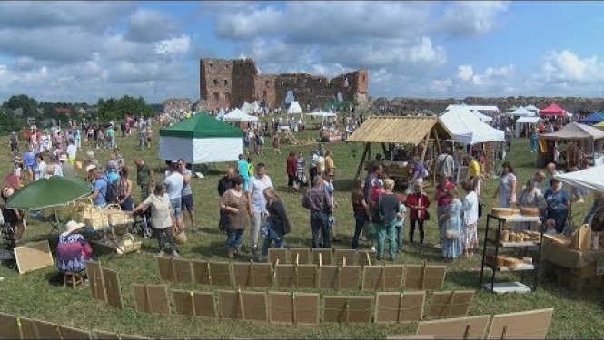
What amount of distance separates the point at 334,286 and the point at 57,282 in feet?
14.0

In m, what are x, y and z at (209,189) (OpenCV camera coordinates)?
(-2.93, 0.60, 17.22)

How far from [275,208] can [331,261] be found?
126 cm

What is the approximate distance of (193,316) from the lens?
6.90 meters

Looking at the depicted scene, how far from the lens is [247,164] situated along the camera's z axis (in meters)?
14.9

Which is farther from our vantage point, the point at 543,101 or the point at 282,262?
the point at 543,101

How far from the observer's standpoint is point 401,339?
4660mm

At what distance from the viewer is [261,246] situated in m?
10.5

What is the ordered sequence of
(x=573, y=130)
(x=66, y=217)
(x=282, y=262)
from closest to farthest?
(x=282, y=262), (x=66, y=217), (x=573, y=130)

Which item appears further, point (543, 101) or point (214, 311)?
point (543, 101)

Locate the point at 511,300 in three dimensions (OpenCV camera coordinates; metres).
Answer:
(2.96, 1.84, 7.69)

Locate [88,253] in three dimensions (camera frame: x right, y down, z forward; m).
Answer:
(-3.26, 1.28, 8.33)

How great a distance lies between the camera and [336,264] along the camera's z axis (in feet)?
28.9

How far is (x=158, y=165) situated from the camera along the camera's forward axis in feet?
73.9

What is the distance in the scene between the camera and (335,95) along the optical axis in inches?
2088

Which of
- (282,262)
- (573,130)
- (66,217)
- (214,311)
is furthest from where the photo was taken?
(573,130)

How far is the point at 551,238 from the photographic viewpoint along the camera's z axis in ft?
27.7

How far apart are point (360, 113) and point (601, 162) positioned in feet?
95.0

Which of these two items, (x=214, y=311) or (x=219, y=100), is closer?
(x=214, y=311)

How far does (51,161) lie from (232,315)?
458 inches

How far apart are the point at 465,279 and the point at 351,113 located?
36.4 m

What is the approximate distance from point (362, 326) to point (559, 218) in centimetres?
490

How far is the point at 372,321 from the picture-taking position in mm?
6797
